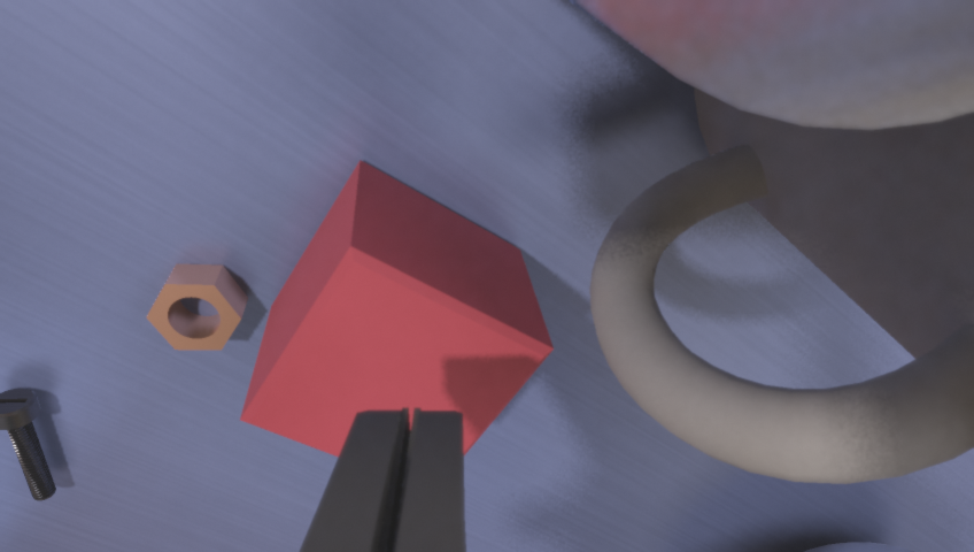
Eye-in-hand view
Compared with the jaws, is the bolt at pixel (26, 439) on the left or the right? In the photo, the bolt at pixel (26, 439) is found to the left of the gripper.
How far ahead of the fingertips, in the direction they point, is the cube at pixel (395, 320), in inches? Moving straight along its axis, the tool tip reaches the level of the cube at pixel (395, 320) after 0.9in.
gripper pushed 1in where it points... still short of the nut at pixel (190, 323)? yes
Would you say the point at (224, 452) is less than 7in from the gripper's fingertips? yes
Report the distance the bolt at pixel (26, 439) lies ahead of the fingertips along the gripper's heading. (in inches) The remaining forward travel before the fingers are even with the bolt at pixel (26, 439) is 1.8in.
Suppose you drive the end effector forward by 0.66in. Would you still come up short of the point at (542, 351)? yes
Q: fingertip offset to the point at (632, 244) in gripper frame, in inches? Along the gripper's own axes, the point at (632, 244) is offset from the fingertips by 1.3in to the right, 0.4in up and 1.2in forward.
The nut at pixel (190, 323) on the left side of the tool? yes
